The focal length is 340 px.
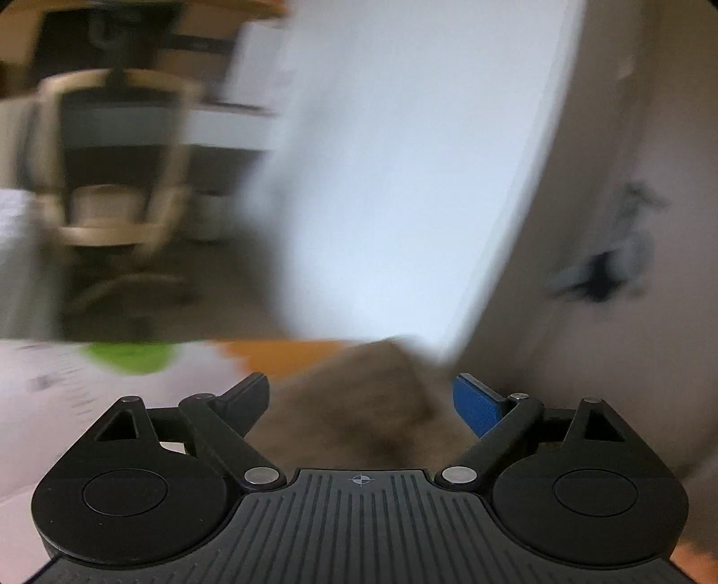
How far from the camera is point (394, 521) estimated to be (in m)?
0.05

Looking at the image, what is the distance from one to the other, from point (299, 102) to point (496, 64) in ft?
2.83

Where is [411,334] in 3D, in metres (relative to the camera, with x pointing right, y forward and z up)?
(0.119, 0.843, -0.084)

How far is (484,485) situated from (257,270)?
1.60 metres

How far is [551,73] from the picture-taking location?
0.46 meters

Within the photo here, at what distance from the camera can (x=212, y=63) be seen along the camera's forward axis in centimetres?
134.9

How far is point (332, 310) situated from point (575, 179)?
0.84m

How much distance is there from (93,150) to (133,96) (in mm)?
199

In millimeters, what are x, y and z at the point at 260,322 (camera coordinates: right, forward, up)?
(-431, 1347, -85)

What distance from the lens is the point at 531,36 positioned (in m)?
0.46

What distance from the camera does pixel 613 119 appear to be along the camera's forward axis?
2.160ft

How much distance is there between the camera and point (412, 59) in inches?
28.02

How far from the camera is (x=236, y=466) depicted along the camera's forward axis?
63 millimetres

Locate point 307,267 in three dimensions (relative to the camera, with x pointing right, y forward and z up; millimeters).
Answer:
(-205, 1202, 126)

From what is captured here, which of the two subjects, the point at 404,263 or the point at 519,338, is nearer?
the point at 404,263

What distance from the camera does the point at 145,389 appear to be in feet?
0.96

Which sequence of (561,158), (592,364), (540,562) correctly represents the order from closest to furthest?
1. (540,562)
2. (561,158)
3. (592,364)

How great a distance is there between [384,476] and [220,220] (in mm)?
1954

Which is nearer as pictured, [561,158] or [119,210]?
[561,158]

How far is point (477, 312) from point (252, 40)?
1504 millimetres

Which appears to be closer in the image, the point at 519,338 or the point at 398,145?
the point at 398,145

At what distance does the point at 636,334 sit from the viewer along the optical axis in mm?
821

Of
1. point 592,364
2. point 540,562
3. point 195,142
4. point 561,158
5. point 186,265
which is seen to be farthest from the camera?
point 186,265
